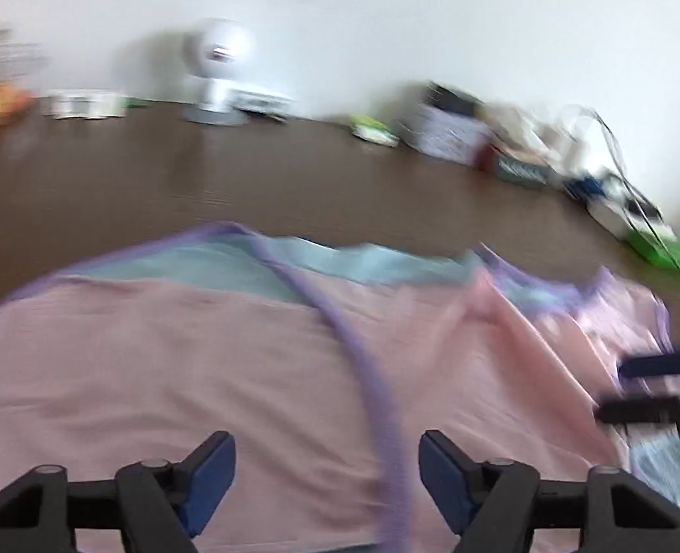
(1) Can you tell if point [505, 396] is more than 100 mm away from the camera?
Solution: Yes
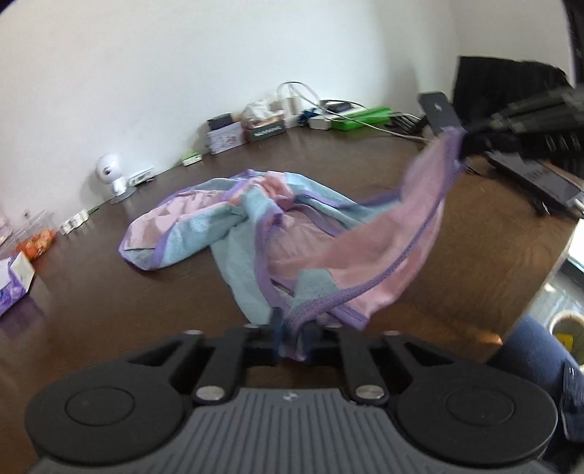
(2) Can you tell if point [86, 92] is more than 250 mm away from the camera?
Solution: Yes
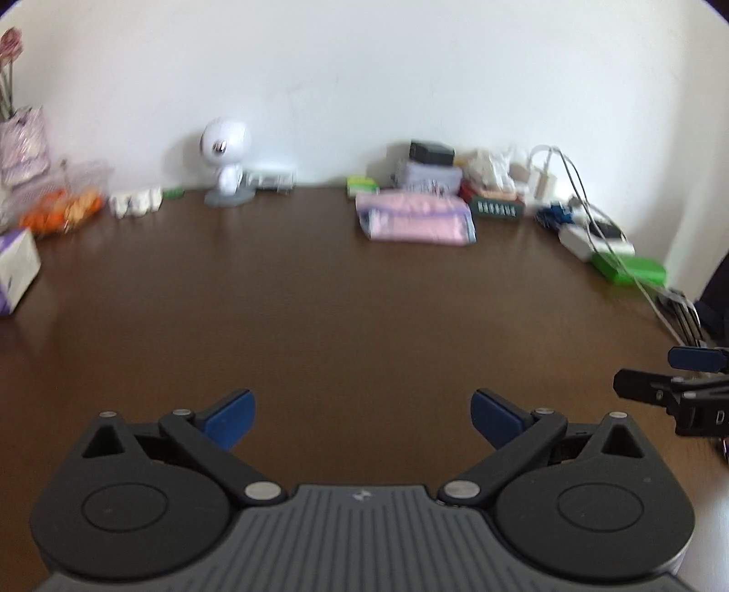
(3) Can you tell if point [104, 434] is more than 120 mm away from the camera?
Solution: No
